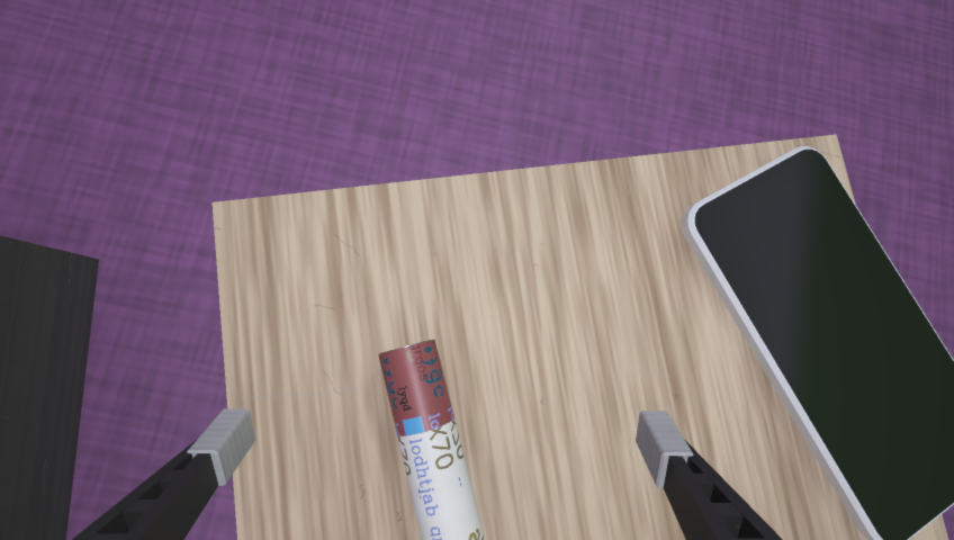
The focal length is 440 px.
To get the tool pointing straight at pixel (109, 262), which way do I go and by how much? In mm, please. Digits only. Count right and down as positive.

(-128, -27)

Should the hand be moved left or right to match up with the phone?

right

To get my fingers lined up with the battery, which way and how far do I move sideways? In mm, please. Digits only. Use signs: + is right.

-7

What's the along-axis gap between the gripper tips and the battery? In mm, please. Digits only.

19

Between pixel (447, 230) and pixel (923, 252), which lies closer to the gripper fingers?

pixel (447, 230)

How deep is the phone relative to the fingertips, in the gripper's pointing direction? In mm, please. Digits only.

64

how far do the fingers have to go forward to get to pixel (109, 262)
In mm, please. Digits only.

55

